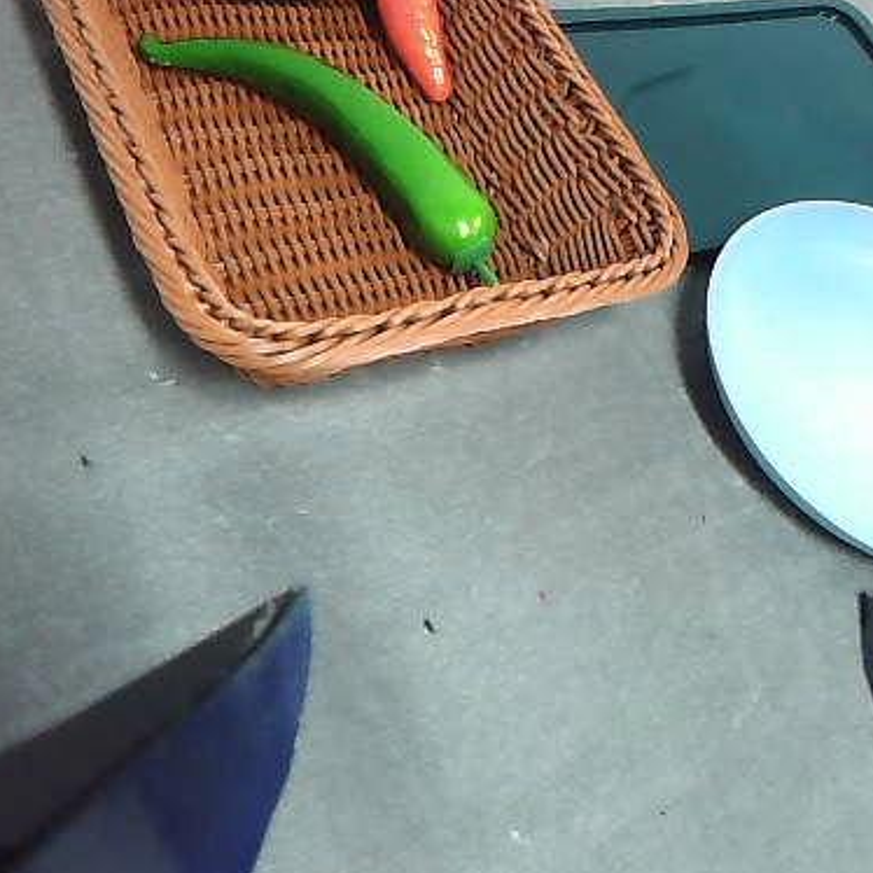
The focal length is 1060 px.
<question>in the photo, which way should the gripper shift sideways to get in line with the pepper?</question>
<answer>left</answer>
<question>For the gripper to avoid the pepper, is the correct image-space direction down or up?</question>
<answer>down</answer>
